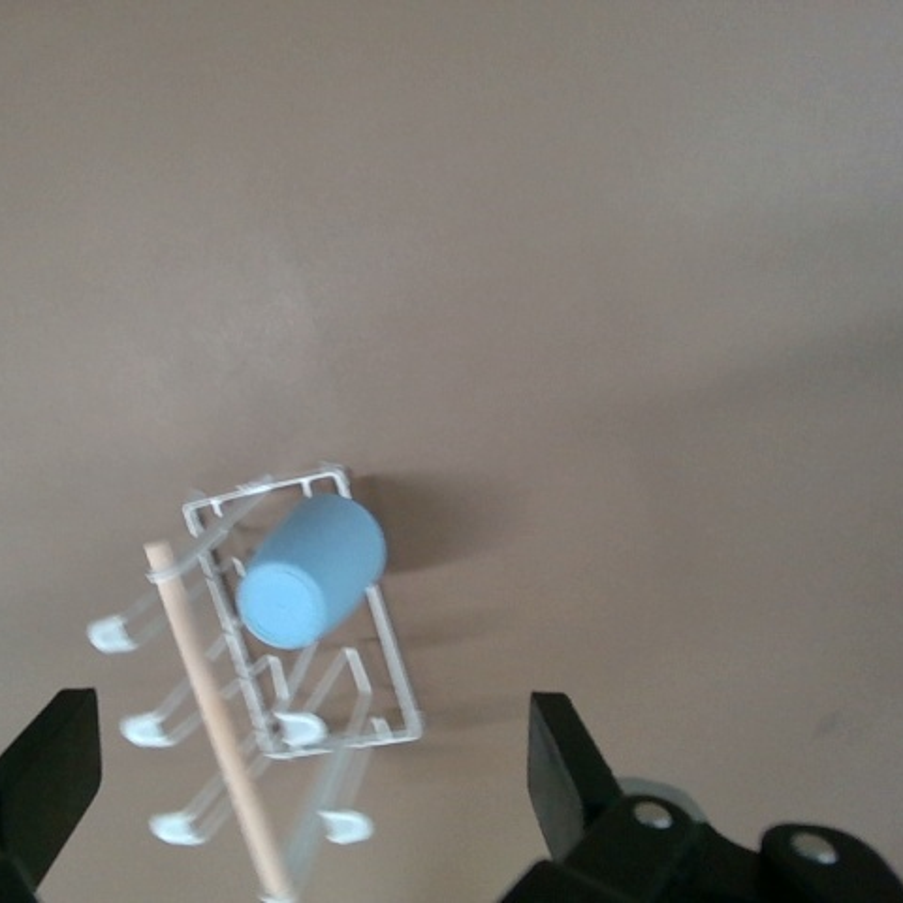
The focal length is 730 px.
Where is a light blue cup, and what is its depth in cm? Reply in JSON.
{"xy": [309, 574], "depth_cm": 40.5}
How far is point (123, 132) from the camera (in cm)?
53.5
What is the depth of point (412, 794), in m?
0.61
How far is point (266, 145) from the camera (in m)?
0.52
